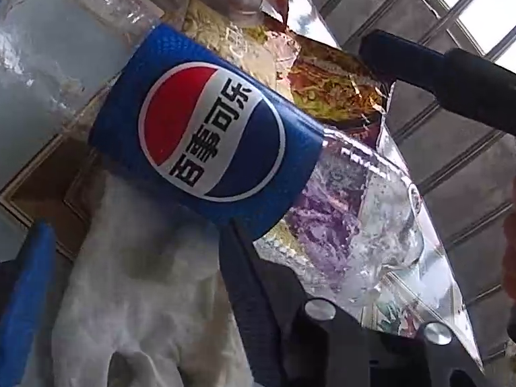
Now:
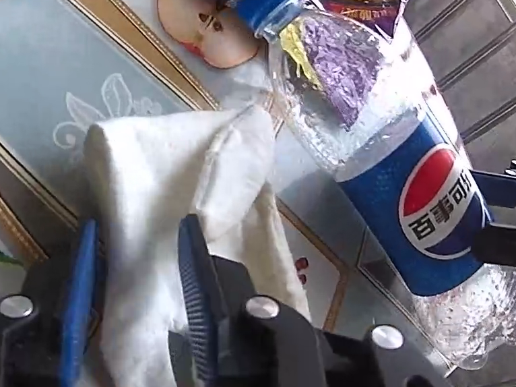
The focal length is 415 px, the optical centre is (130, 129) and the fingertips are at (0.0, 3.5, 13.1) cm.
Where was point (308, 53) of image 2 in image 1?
[292, 223]
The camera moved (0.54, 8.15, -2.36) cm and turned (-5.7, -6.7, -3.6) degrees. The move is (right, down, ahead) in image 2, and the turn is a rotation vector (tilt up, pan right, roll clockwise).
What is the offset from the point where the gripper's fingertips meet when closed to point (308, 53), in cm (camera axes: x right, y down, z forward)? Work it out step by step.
Match in image 1: (292, 223)
Lens distortion: too large to triangulate
Estimated depth ≈ 22.4 cm
Right of the camera ≈ 10.4 cm
Down from the camera ≈ -4.4 cm
From the fingertips = (right, down, depth) - fingertips = (10.4, -4.4, 22.4) - (0.0, 3.5, 13.1) = (10.4, -7.9, 9.3) cm
Would the fingertips close on that exact spot? no
